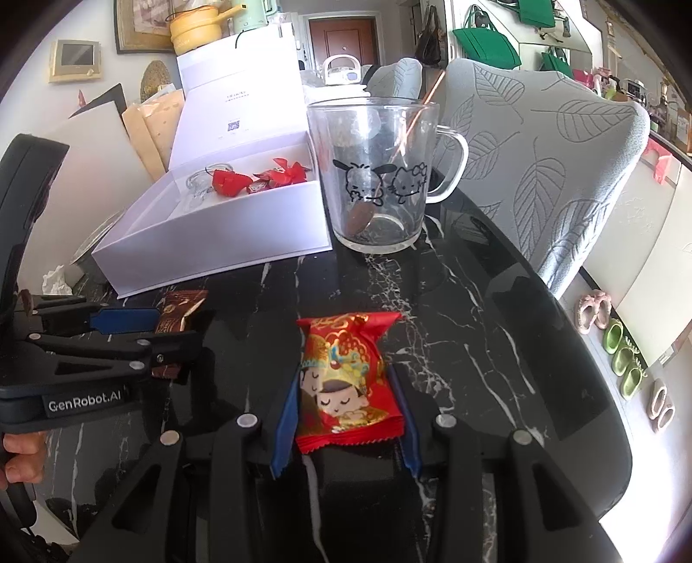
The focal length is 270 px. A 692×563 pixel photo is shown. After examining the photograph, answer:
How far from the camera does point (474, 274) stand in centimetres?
17.6

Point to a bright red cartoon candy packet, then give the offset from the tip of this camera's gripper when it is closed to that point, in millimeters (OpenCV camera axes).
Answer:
(346, 381), offset (0, -5, -31)

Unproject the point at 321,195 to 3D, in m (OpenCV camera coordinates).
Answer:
(-0.016, -0.073, 0.177)

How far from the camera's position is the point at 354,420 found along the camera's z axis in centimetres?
8.9

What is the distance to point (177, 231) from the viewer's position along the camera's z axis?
0.169 meters

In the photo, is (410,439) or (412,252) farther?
(412,252)

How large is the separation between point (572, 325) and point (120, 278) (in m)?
0.379

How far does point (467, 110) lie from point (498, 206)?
0.730 feet

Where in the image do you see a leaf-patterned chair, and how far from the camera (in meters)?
[541,173], 0.265 meters

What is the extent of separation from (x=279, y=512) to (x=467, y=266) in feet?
0.635

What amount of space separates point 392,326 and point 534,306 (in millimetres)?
105

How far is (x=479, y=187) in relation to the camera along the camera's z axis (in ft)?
1.236

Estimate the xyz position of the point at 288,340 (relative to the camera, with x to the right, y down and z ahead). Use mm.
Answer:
(-33, 24, 153)

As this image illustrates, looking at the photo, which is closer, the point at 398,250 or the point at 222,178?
the point at 398,250

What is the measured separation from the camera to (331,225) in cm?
21.8

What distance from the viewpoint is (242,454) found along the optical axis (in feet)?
0.199

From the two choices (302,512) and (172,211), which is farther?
(172,211)

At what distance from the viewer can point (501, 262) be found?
184mm

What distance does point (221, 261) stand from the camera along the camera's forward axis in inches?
7.79

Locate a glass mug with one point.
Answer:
(376, 173)
